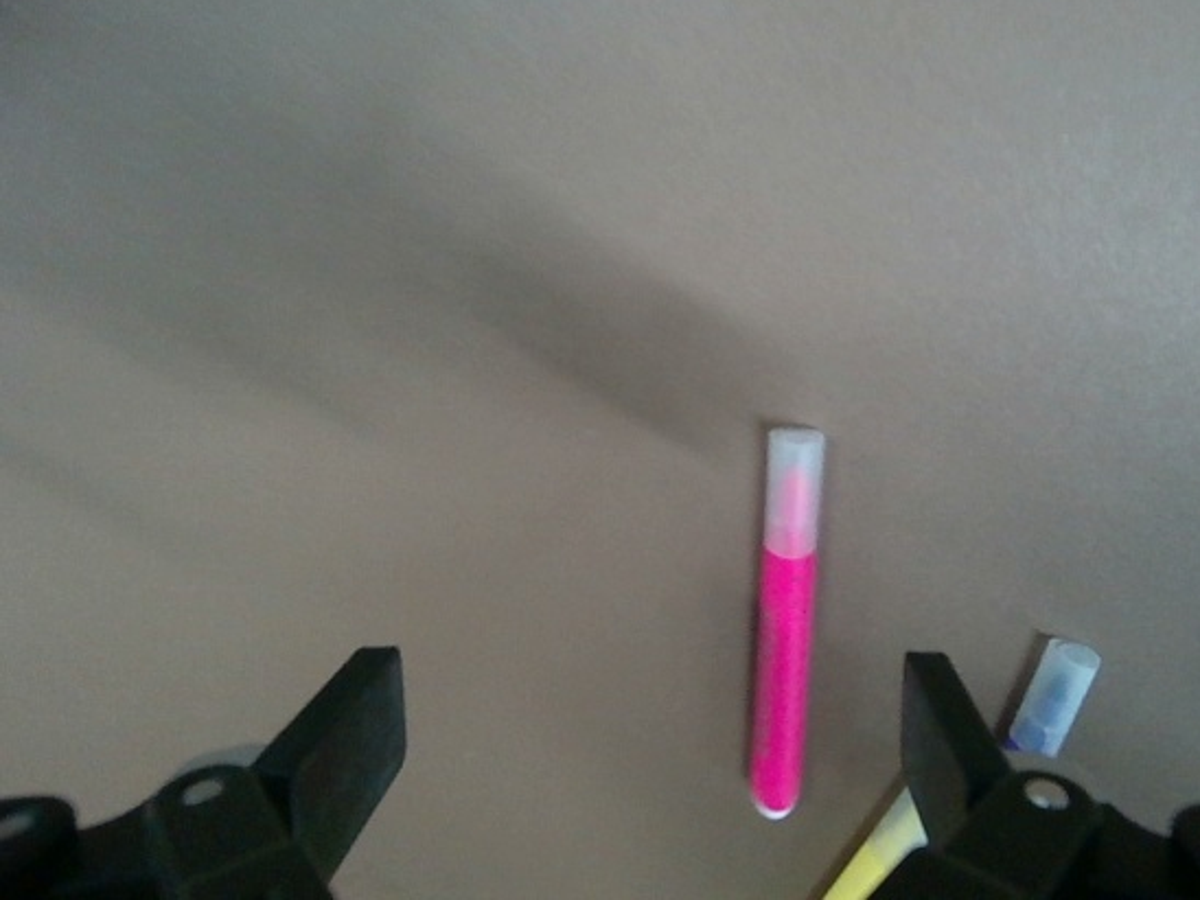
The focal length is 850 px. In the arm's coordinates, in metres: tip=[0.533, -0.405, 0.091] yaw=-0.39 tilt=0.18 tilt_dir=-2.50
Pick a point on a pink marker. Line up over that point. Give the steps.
Pink marker: pixel (795, 450)
Spot straight below the gripper: (701, 516)
Offset right in the image ≈ 0.028 m
Offset up in the image ≈ 0.023 m
Image right, in the arm's axes = (cos(yaw), sin(yaw)) = (cos(-0.39), sin(-0.39)) = (0.925, -0.380)
Image up, in the arm's axes = (-sin(yaw), cos(yaw)) = (0.380, 0.925)
Move = offset right * image right + offset up * image up = 0.028 * (0.925, -0.380) + 0.023 * (0.380, 0.925) = (0.035, 0.011) m
Goal = tip + move = (0.533, -0.405) + (0.035, 0.011) = (0.568, -0.394) m
Length of the move = sqrt(0.035^2 + 0.011^2) = 0.037 m
Lined up before moving (within 0.02 m)? 0.037 >= 0.02, so no
